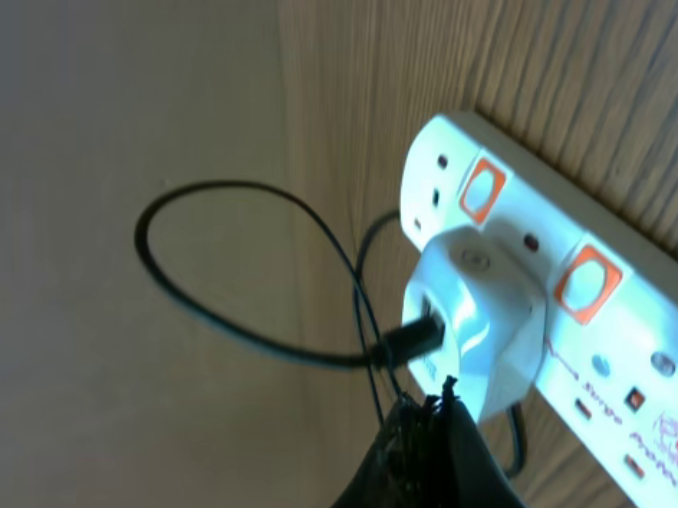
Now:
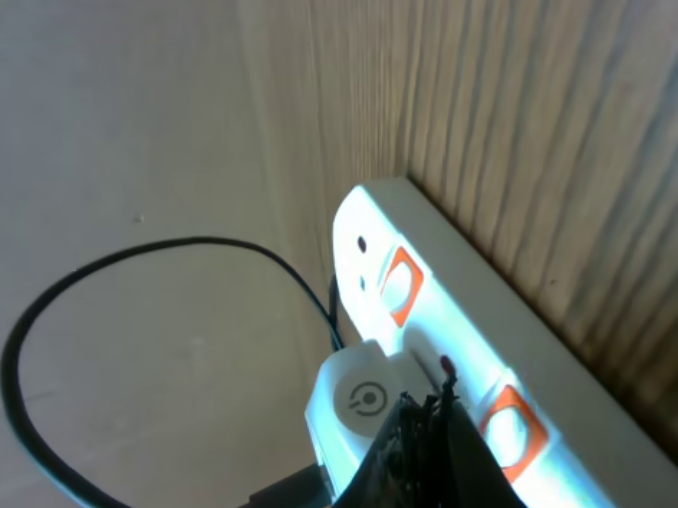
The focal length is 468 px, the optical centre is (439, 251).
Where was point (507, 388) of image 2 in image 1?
[586, 246]
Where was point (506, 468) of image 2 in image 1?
[584, 308]
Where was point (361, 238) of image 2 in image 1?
[442, 156]
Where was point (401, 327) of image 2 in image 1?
[482, 222]
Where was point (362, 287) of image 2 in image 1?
[435, 201]
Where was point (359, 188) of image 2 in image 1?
[439, 117]
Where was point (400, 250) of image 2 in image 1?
[482, 160]
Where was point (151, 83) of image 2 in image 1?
[190, 47]
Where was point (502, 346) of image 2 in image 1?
[579, 219]
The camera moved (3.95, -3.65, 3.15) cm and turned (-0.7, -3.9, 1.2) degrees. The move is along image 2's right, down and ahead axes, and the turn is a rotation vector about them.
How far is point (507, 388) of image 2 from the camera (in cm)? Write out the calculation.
Same point in image 1: (586, 246)
Lens distortion: small
Without the rotation = (586, 246) rotated by (0.7, 3.9, -1.2) degrees = (622, 237)
Parallax in y = 237 - 388 = -151 px
Pixels from centre = 237 - 251 = -14 px
Depth = (focal length × move down - pixels from centre × move ahead) / parallax = (468 × (-3.65) - (-14) × 3.15) / (-151) = (-1708.2 - (-44.1)) / (-151) = -1664.1 / (-151) = 11.0 cm
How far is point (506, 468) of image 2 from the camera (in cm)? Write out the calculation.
Same point in image 1: (584, 308)
Lens distortion: small
Without the rotation = (584, 308) rotated by (0.7, 3.9, -1.2) degrees = (621, 300)
Parallax in y = 300 - 468 = -168 px
Pixels from centre = 300 - 251 = 49 px
Depth = (focal length × move down - pixels from centre × move ahead) / parallax = (468 × (-3.65) - 49 × 3.15) / (-168) = (-1708.2 - 154.35) / (-168) = -1862.55 / (-168) = 11.1 cm
